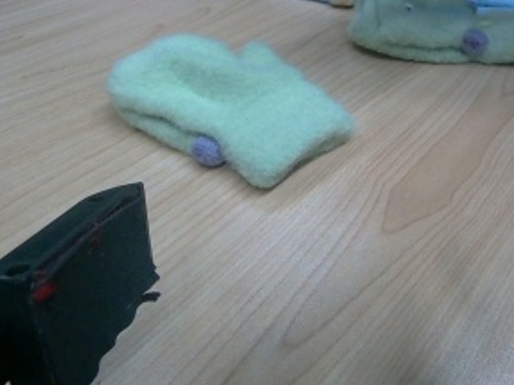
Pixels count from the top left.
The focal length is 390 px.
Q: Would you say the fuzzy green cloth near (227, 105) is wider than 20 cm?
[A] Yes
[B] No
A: B
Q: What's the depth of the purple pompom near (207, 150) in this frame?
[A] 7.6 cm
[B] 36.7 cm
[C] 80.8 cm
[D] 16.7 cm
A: D
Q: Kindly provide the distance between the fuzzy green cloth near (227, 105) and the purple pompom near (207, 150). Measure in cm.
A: 2.5 cm.
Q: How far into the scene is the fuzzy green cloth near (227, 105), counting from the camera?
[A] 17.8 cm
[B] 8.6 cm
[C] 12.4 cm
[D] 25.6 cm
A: A
